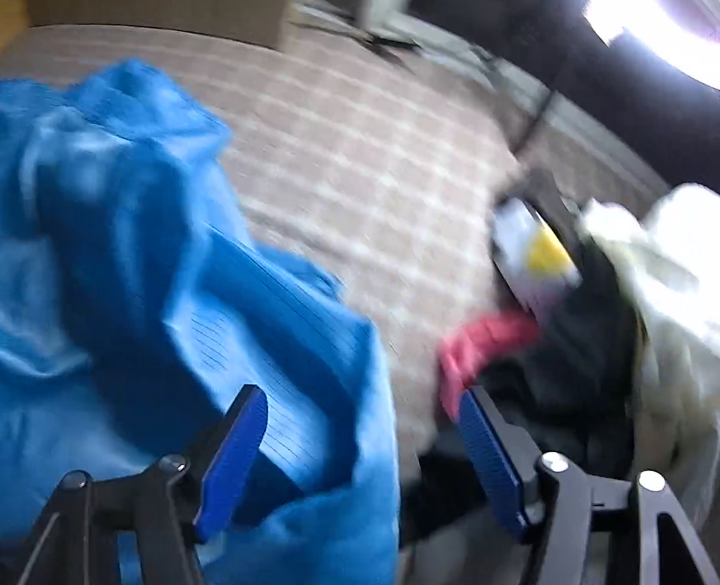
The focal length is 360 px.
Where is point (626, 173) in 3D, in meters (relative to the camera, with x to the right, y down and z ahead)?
(0.400, -0.182, 0.415)

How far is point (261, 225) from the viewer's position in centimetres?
26.2

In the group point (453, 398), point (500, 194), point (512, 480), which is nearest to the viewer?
point (512, 480)

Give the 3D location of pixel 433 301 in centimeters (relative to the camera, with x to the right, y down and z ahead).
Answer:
(5.6, 0.7, 27.4)

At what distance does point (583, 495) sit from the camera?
54 mm

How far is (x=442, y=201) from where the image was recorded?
0.306 metres

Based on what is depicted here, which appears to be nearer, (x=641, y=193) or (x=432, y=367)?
(x=432, y=367)

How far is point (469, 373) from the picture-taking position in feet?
0.806

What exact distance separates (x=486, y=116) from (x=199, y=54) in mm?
331

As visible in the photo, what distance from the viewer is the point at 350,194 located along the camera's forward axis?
0.942 ft

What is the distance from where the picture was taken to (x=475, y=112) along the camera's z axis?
0.361 m

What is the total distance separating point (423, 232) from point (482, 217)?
66 mm

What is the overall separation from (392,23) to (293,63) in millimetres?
172

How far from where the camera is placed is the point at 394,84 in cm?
34.4

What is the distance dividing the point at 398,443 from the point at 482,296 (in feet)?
0.442

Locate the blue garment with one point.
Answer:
[85, 281]

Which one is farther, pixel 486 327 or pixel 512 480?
pixel 486 327

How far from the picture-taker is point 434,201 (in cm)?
30.4
